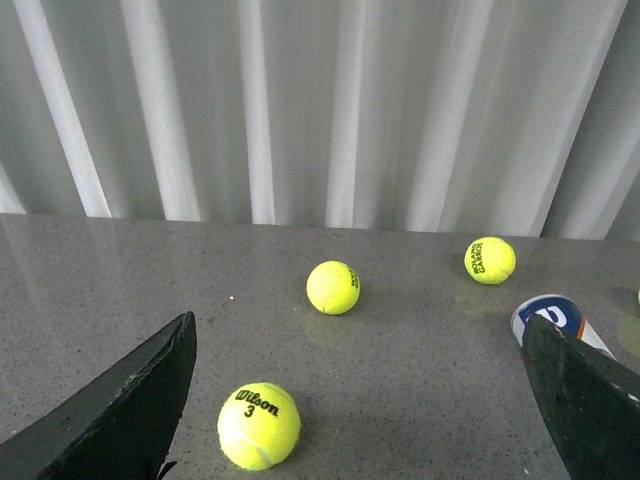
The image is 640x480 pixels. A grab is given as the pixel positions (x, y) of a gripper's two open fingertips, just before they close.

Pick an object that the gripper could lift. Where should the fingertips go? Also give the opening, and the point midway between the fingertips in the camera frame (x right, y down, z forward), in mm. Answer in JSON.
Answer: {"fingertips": [[461, 254], [518, 271]], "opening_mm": 81, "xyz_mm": [245, 24, 575]}

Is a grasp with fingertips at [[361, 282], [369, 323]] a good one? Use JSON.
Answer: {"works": false, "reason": "slips"}

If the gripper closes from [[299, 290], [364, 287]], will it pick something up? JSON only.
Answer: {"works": true}

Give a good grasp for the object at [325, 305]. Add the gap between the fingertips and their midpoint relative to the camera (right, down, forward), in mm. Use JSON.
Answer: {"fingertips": [[300, 291], [365, 289]], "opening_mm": 82, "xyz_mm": [17, 56, 502]}

